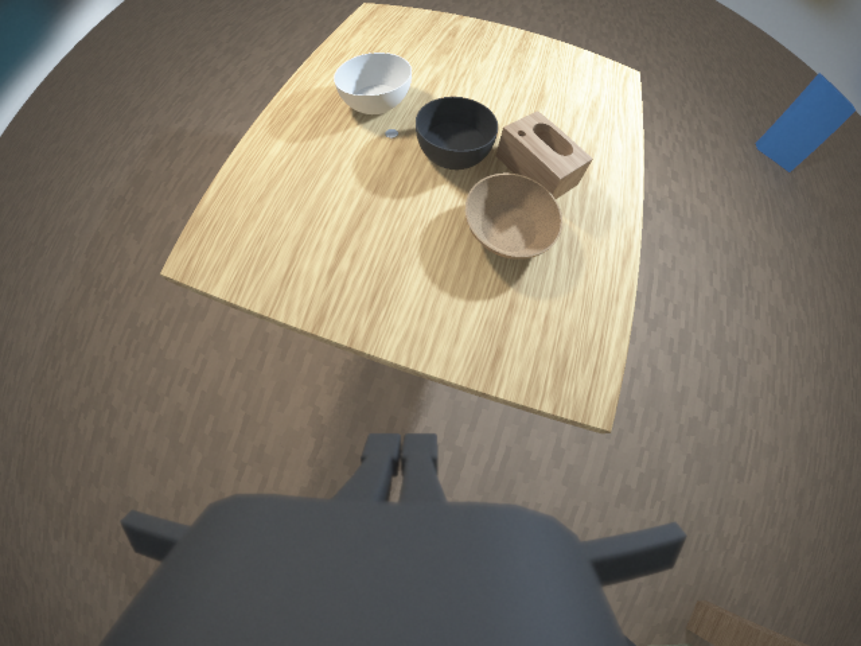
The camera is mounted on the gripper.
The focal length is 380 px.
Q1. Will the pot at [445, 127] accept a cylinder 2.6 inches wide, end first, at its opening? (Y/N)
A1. Y

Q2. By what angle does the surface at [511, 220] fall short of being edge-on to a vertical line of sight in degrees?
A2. approximately 90 degrees

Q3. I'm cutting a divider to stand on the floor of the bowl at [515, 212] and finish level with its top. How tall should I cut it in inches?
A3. approximately 1.4 inches

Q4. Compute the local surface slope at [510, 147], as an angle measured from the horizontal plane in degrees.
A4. approximately 90 degrees

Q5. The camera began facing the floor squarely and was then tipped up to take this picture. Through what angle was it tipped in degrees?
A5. approximately 16 degrees

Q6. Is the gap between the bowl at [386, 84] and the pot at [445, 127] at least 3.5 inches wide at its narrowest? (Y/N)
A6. N

